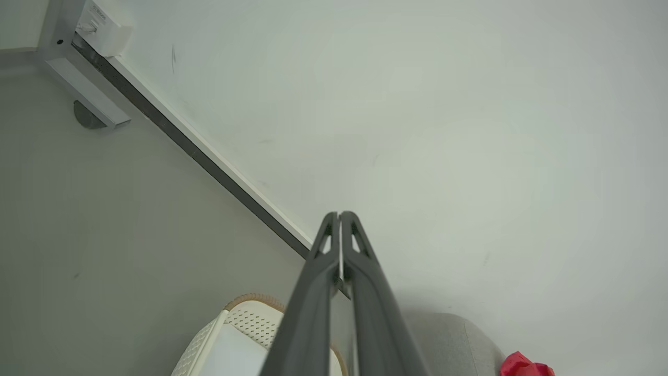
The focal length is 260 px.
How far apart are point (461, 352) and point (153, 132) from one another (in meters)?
0.915

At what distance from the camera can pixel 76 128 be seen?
0.491m

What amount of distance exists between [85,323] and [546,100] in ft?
2.911

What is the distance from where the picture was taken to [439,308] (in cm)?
82.9

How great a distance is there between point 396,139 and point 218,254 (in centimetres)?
49.1

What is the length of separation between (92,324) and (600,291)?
1185 millimetres

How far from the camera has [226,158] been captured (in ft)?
2.201

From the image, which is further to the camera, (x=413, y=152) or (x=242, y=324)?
(x=413, y=152)

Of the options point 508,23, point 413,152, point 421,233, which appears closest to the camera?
point 508,23

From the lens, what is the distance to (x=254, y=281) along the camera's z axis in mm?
628

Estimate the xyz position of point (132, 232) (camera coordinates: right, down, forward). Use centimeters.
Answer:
(-38.8, 6.3, 47.8)

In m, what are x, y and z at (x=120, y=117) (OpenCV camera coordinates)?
(-0.431, -0.165, 0.495)

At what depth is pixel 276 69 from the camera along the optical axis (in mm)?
537

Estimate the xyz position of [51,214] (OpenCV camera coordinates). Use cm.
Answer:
(-46.7, 2.6, 39.5)

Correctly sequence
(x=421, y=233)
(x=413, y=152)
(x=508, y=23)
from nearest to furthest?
(x=508, y=23) < (x=413, y=152) < (x=421, y=233)

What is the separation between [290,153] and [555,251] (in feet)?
2.427

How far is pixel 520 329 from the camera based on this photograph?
2.696 feet

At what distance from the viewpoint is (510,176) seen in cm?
57.1

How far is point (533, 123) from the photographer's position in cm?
50.7

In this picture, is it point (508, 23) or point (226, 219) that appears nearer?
point (508, 23)

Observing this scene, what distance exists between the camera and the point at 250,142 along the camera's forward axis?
635 mm

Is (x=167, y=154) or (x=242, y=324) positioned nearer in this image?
(x=242, y=324)

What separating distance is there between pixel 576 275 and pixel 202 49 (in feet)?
3.648
